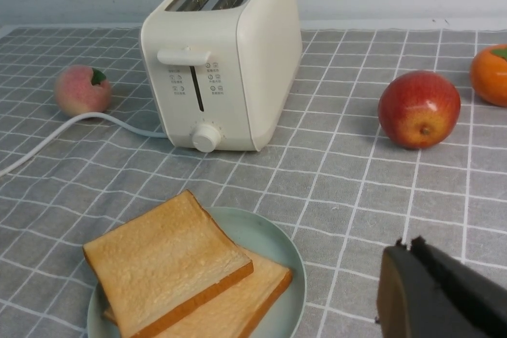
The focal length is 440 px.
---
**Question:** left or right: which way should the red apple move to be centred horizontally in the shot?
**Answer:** Left.

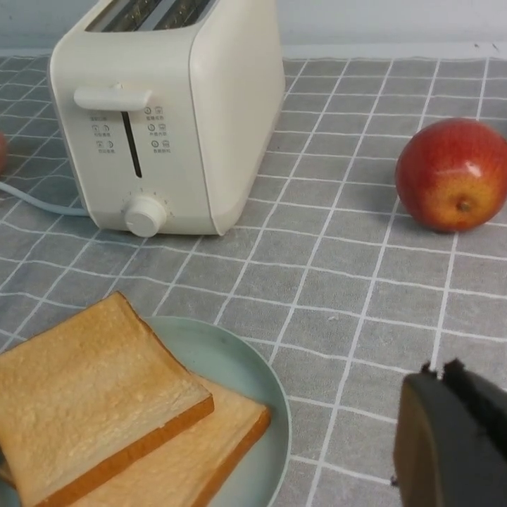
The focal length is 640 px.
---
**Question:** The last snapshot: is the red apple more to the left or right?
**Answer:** Right.

